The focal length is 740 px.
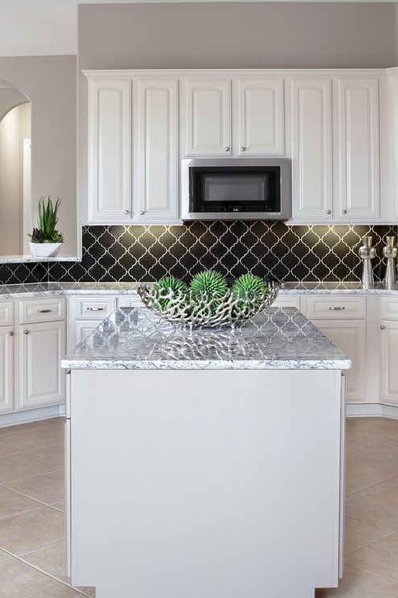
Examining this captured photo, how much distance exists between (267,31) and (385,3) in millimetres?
866

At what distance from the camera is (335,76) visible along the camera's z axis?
5.05 meters

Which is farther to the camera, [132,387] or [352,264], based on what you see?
[352,264]

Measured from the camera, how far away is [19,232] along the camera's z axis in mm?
8917

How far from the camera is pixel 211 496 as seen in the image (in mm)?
2237

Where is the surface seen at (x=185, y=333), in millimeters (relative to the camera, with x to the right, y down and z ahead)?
(-50, 125, 2654)

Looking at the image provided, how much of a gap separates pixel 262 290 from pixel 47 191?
4978 mm

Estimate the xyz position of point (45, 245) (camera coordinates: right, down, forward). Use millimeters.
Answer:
(-1080, -377, 5208)

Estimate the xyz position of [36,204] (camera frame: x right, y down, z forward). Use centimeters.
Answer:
(-160, -93, 724)

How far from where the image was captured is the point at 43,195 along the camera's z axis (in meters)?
7.18

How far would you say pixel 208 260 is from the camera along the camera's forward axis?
5455mm

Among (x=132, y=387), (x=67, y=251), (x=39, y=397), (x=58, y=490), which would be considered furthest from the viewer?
(x=67, y=251)

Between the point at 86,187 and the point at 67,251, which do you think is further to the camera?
the point at 67,251

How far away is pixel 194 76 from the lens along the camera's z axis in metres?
5.05

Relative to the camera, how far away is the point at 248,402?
2.22 metres

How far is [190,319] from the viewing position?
2631 millimetres

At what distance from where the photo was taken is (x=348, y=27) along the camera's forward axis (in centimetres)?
534

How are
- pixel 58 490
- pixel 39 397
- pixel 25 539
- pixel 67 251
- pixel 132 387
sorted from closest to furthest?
pixel 132 387 → pixel 25 539 → pixel 58 490 → pixel 39 397 → pixel 67 251

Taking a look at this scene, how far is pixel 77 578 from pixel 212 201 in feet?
10.5

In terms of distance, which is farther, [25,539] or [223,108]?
[223,108]

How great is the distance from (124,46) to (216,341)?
140 inches

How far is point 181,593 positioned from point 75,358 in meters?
0.80

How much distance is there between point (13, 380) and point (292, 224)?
2.17m
